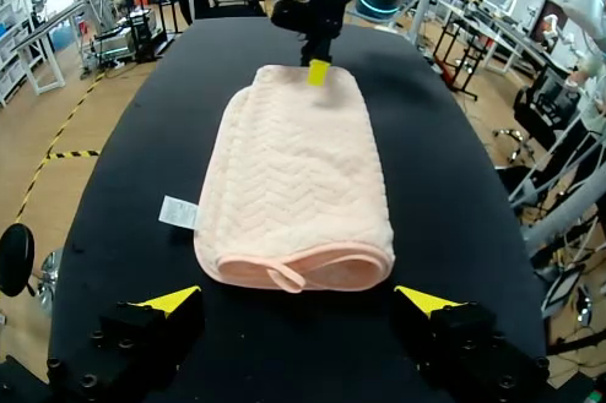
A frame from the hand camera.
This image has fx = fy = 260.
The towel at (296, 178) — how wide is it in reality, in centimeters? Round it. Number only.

21

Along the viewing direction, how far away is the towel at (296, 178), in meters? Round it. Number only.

0.27

